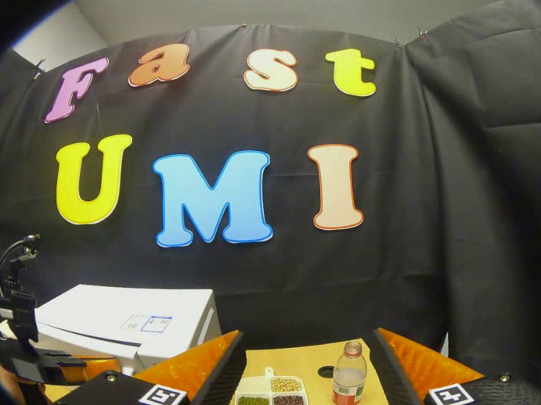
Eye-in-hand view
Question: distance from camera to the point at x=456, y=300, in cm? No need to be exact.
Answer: 50

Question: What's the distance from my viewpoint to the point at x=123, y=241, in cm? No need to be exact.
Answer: 67

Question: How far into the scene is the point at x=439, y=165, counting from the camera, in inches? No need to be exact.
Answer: 26

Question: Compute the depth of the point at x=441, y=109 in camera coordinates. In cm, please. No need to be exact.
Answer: 67

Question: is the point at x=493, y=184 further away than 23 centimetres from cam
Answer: yes

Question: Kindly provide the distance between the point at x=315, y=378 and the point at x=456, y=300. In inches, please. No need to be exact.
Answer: 18

